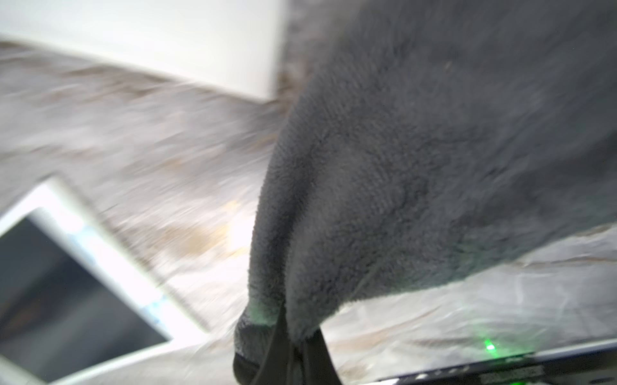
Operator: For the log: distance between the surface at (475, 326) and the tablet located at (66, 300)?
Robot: 32.6cm
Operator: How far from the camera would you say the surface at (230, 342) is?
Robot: 19.0cm
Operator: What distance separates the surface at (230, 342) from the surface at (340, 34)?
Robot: 22.6cm
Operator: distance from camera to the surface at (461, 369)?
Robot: 18.7cm
